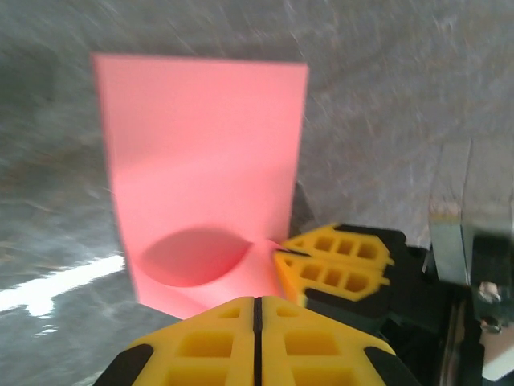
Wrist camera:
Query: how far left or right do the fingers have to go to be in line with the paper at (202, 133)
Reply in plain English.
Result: Centering the tool tip on the paper at (202, 133) calls for a sideways translation of 2.5 cm to the left.
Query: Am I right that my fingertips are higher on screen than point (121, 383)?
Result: Yes.
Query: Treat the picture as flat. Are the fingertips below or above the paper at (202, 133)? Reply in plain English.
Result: The fingertips appear below the paper at (202, 133) in the picture.
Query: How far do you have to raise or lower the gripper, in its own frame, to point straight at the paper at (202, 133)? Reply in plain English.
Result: For the arm to point straight at the paper at (202, 133), its up/down shift in the gripper frame is 3.5 cm up.
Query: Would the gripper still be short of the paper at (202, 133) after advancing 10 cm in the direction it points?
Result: No.
